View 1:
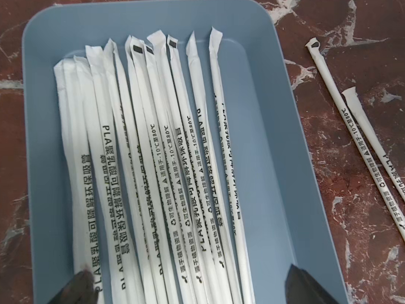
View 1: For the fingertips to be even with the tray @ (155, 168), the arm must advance 3.9 inches.
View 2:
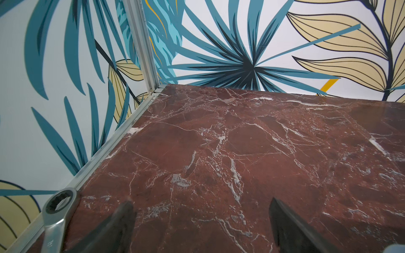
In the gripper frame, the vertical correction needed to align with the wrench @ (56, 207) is 3.2 inches down.
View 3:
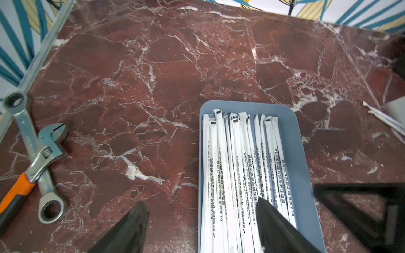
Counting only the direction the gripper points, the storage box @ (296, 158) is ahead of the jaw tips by 5.6 inches.
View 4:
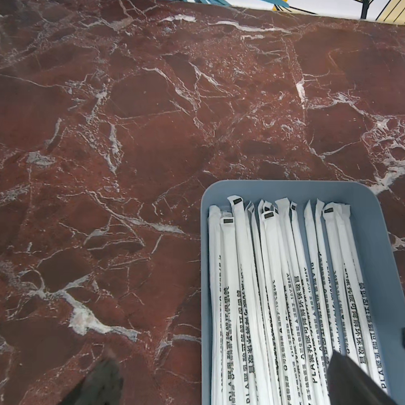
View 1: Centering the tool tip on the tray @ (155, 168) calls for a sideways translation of 1.1 inches to the left.
